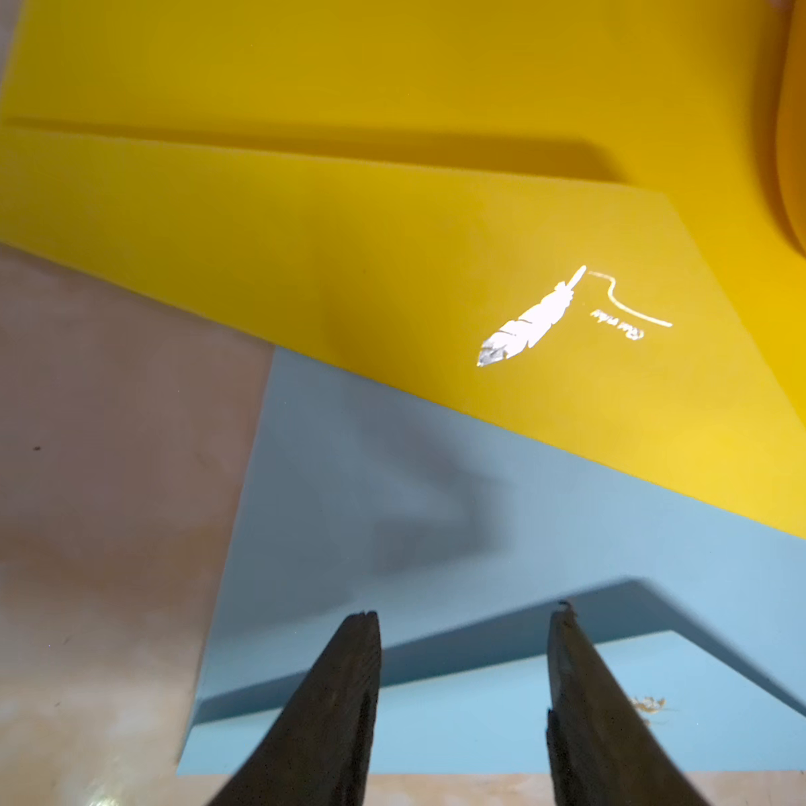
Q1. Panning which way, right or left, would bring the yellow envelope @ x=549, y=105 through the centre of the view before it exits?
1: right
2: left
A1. 1

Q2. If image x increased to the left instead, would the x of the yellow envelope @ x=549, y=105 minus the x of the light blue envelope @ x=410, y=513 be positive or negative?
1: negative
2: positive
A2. 1

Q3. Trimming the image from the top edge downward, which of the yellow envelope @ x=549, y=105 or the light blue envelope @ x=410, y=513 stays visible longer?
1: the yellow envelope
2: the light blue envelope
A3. 2

